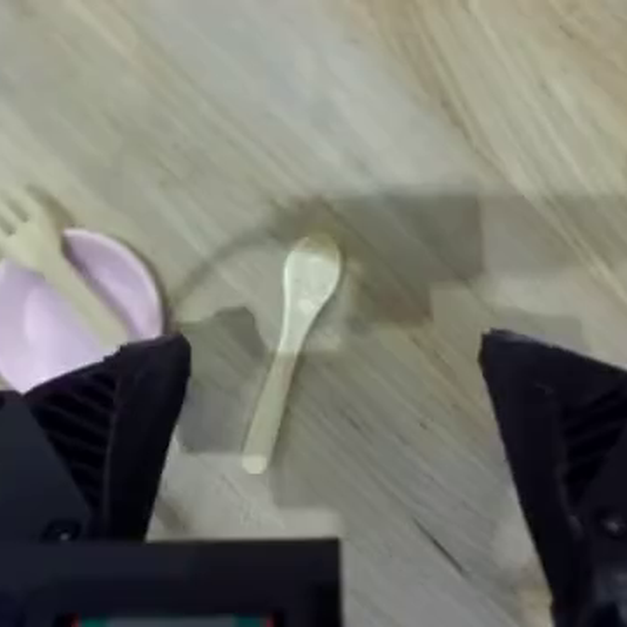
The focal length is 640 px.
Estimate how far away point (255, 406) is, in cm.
29.0
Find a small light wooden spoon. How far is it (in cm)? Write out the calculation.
Location: (312, 269)
Endpoints: (243, 449), (325, 236)
Apparent size = √((325 − 243)² + (449 − 236)²) = 228 px
Physical size ≈ 10.3 cm
Depth = focal length × physical size / apparent size = 640 × 10.3 / 228 = 28.9 cm
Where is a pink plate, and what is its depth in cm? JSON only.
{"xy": [40, 345], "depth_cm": 28.4}
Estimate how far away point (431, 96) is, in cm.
28.1
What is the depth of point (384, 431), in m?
0.29
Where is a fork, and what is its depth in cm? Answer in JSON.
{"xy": [18, 225], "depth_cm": 26.9}
